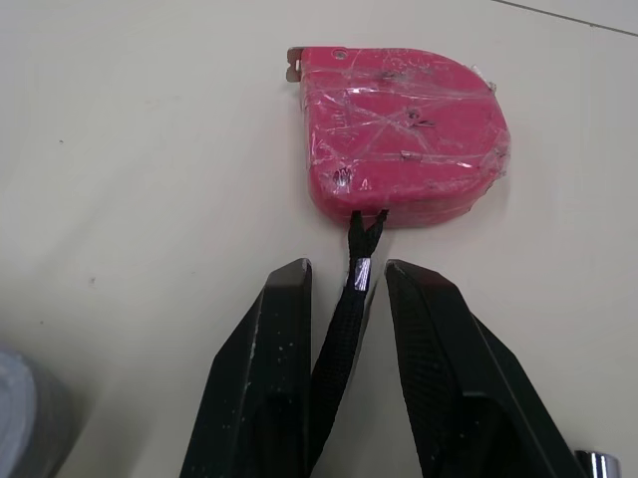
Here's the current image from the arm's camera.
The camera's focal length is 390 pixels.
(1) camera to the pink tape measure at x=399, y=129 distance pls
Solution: The estimated depth of the pink tape measure at x=399, y=129 from the camera is 10.6 centimetres.
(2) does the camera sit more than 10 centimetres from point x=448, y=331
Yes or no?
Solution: No
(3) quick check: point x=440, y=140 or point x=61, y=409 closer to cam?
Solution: Comparing point x=440, y=140 and point x=61, y=409, the smaller distance from the camera belongs to point x=61, y=409.
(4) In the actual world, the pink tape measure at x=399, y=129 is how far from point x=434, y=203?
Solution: The distance of the pink tape measure at x=399, y=129 from point x=434, y=203 is about 2.2 centimetres.
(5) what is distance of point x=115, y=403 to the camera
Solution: Seen from the camera, point x=115, y=403 lies at a depth of 8.5 centimetres.
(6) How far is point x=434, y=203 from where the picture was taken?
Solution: From where the picture was taken, point x=434, y=203 is about 10.2 centimetres away.
